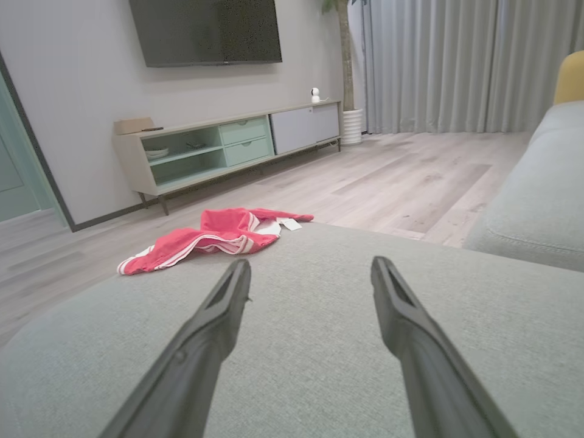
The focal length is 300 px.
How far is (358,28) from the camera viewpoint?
358.8cm

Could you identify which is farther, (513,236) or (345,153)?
(345,153)

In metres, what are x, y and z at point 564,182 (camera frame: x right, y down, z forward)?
(0.551, -0.075, 0.575)

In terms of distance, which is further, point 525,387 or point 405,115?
point 405,115

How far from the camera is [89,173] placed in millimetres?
1961

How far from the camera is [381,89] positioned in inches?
149.56

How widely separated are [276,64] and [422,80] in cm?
173.7

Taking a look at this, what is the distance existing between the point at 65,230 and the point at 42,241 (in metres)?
0.162

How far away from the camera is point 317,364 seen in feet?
0.785

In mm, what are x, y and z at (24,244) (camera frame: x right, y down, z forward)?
(-1623, 157, 1838)

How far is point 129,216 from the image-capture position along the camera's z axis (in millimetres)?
2080

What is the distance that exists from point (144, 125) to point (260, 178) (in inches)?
36.29

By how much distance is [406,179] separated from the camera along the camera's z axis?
77.54 inches

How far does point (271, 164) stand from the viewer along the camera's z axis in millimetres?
3006

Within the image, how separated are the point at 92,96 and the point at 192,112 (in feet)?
2.139

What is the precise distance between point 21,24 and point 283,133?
165.7 cm

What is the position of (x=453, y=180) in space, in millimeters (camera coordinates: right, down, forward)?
(988, -233, 1806)

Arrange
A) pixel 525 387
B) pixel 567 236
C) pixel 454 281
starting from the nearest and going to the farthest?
pixel 525 387
pixel 454 281
pixel 567 236

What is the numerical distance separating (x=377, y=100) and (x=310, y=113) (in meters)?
1.561

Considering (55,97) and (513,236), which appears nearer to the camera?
(513,236)

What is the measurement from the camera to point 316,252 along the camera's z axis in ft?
1.398

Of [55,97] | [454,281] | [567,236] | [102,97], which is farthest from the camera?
[102,97]

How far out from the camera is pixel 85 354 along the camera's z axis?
32.0cm
